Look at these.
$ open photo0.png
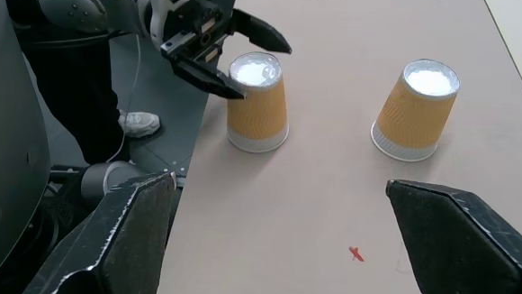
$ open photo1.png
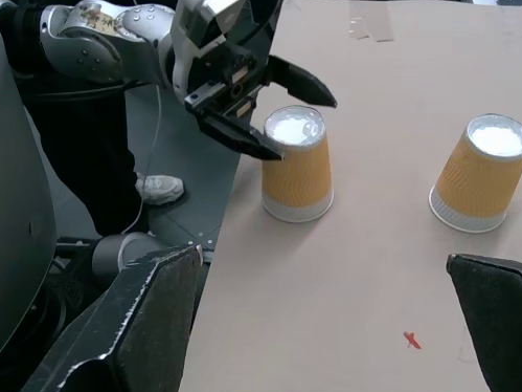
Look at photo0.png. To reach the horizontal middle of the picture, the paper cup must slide left.
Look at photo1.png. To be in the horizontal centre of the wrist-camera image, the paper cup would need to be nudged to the left.
